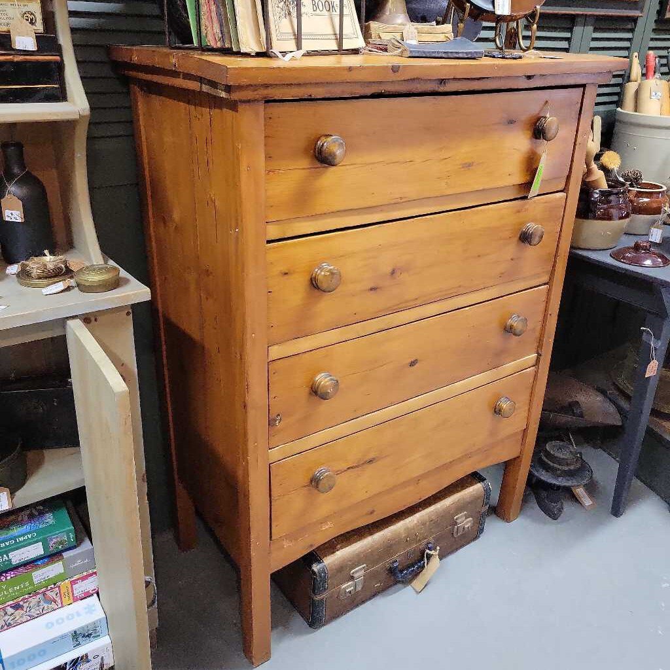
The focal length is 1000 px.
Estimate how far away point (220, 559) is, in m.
2.72
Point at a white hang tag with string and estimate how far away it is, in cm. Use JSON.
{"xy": [652, 354], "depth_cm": 267.5}
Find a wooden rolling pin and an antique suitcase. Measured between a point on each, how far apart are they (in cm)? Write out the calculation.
Wooden rolling pin: pixel (650, 89), depth ≈ 304.8 cm
Antique suitcase: pixel (384, 553), depth ≈ 252.9 cm
Offset across the image ≈ 154.7 cm
Depth offset = 304.8 - 252.9 = 51.9 cm
Straight-line distance = √(offset across the image² + depth offset²) = √(154.7² + 51.9²) = 163.2 cm
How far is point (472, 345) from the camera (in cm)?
244.8
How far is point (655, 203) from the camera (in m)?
2.87
